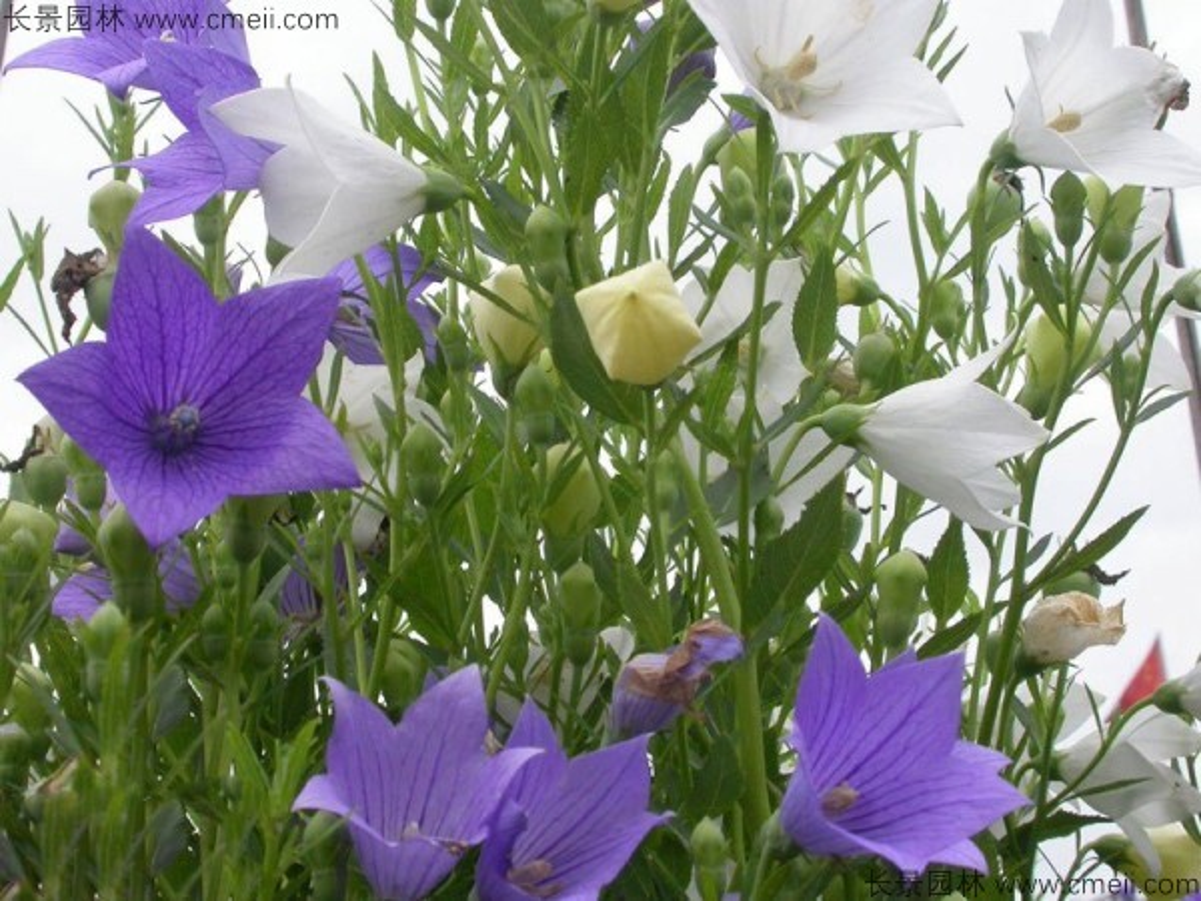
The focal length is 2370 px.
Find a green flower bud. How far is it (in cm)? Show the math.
Position in the image: (129, 565)
Endpoints: (113, 509), (147, 617)
Apparent span = √((147 − 113)² + (617 − 509)²) = 113 px
True span ≈ 2.3 cm
Depth = focal length × true span ÷ apparent span = 2370 × 2.3 ÷ 113 = 48.2 cm
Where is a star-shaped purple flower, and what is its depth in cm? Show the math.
Position in the image: (199, 393)
Endpoints: (23, 373), (331, 425)
Apparent span = √((331 − 23)² + (425 − 373)²) = 312 px
True span ≈ 6.6 cm
Depth = focal length × true span ÷ apparent span = 2370 × 6.6 ÷ 312 = 50.1 cm
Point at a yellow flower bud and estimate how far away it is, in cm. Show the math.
Position in the image: (639, 325)
Endpoints: (613, 277), (667, 375)
Apparent span = √((667 − 613)² + (375 − 277)²) = 112 px
True span ≈ 2.3 cm
Depth = focal length × true span ÷ apparent span = 2370 × 2.3 ÷ 112 = 48.7 cm
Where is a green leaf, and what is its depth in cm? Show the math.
Position in the image: (797, 559)
Endpoints: (747, 631), (841, 479)
Apparent span = √((841 − 747)² + (631 − 479)²) = 179 px
True span ≈ 3.9 cm
Depth = focal length × true span ÷ apparent span = 2370 × 3.9 ÷ 179 = 51.6 cm
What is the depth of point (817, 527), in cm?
51.3
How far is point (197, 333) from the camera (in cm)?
50.6
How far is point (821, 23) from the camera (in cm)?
55.6
